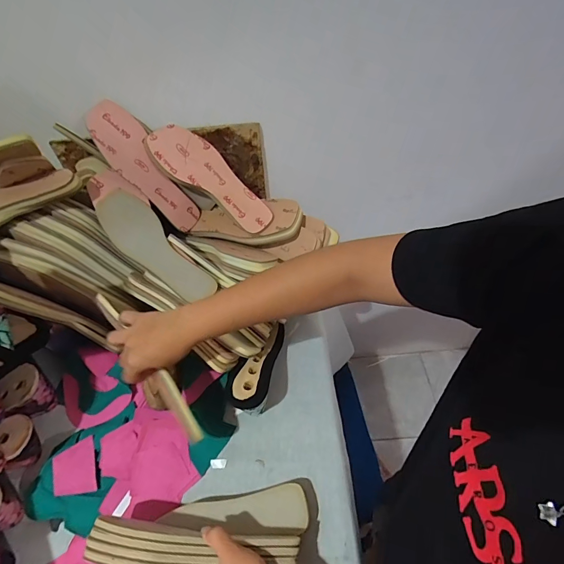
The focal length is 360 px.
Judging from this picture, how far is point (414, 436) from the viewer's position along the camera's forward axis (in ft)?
4.02

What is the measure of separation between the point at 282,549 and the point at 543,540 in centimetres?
30.8

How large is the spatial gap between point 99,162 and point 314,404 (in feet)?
1.79

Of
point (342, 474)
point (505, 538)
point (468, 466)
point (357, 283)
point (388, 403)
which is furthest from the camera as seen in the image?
point (388, 403)

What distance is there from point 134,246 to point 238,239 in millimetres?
175

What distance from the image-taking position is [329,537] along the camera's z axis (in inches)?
18.52

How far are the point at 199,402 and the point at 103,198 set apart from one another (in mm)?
365

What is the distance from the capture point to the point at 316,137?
632mm

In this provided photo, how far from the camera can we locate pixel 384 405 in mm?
1360

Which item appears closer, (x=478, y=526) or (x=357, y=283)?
(x=478, y=526)

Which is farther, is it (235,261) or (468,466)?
(235,261)

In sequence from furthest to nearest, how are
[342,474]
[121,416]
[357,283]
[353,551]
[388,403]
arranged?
[388,403]
[121,416]
[342,474]
[353,551]
[357,283]

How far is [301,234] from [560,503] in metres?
0.51

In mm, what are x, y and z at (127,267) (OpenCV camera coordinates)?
(-266, -24, 617)

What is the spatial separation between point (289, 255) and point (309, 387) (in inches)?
9.11

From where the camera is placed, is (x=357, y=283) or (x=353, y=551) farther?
(x=353, y=551)

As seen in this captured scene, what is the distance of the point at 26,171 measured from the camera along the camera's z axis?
50.7 centimetres

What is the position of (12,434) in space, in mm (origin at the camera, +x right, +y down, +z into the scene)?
(-381, 215, 505)

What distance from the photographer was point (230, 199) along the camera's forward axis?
0.60 metres

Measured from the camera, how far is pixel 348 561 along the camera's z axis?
0.45 m

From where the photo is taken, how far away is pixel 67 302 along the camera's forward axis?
1.960 ft

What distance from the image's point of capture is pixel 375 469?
1.10 meters

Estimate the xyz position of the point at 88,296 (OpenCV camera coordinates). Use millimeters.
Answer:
(-320, 24, 592)
